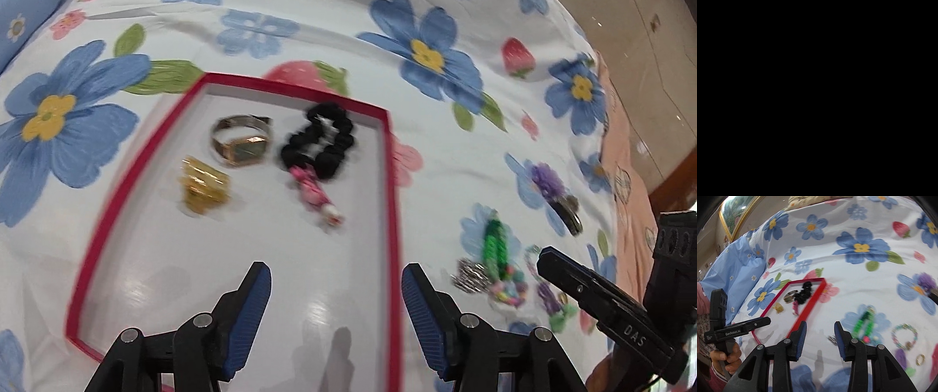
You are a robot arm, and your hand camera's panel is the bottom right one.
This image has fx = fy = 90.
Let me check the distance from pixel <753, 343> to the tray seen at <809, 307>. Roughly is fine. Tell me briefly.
Somewhere around 23 centimeters.
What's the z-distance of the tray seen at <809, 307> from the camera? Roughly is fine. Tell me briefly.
25 centimeters.
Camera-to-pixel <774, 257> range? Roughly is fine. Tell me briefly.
Somewhere near 63 centimeters.
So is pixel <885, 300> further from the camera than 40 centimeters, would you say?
no
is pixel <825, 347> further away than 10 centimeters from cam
yes
